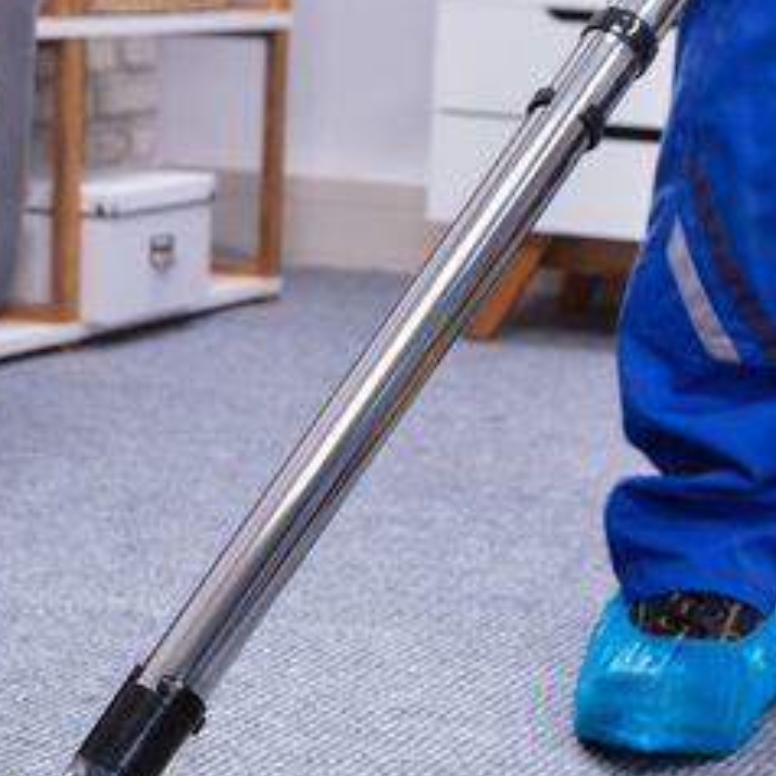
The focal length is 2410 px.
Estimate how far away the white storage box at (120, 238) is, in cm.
269.5
